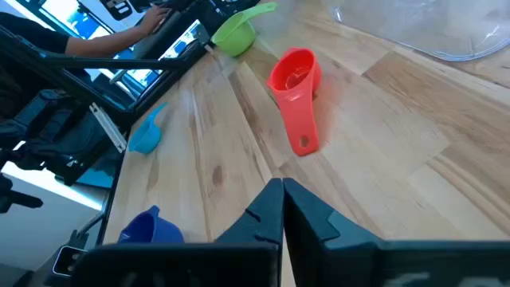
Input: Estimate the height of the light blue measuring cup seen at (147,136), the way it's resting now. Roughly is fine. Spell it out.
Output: Three centimetres
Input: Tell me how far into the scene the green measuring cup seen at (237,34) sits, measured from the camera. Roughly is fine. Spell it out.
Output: Forty-eight centimetres
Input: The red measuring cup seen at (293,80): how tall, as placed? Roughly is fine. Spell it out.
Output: Three centimetres
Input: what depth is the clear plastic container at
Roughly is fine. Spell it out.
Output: Twenty-three centimetres
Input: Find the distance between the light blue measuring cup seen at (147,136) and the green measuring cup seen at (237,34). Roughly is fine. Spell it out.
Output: Twenty-six centimetres
